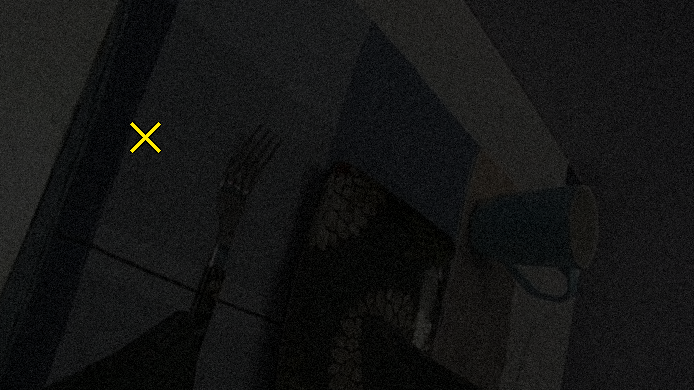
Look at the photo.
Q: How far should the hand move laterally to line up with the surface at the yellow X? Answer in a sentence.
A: It's 8.5 cm to the left.
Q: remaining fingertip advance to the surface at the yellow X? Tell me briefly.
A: 17.5 cm more.
